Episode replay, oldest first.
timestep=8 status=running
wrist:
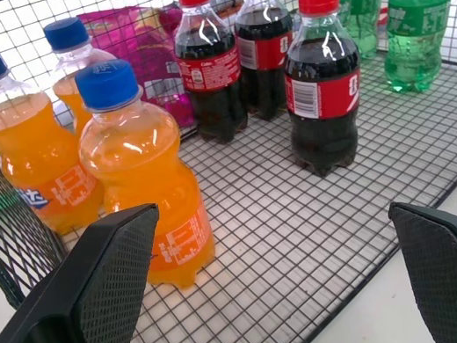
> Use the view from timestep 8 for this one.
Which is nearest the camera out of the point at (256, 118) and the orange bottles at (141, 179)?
The orange bottles at (141, 179).
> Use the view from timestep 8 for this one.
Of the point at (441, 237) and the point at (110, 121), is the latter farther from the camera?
Yes.
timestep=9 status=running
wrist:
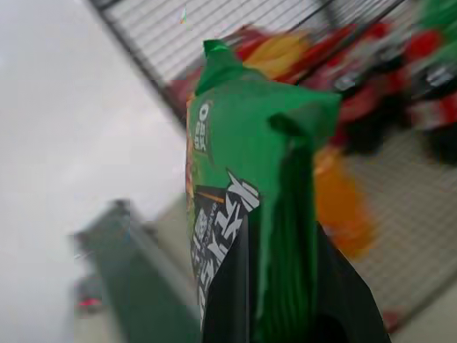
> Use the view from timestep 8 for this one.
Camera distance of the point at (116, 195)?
8 inches.
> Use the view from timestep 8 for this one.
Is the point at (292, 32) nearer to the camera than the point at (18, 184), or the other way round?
The point at (18, 184).
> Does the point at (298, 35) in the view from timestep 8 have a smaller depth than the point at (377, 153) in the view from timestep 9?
Yes.
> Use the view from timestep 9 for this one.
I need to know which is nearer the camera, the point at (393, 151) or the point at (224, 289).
The point at (224, 289).
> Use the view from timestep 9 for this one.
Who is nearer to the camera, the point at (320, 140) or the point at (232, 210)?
The point at (320, 140).
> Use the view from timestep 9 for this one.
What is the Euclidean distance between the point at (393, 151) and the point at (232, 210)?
16 inches.
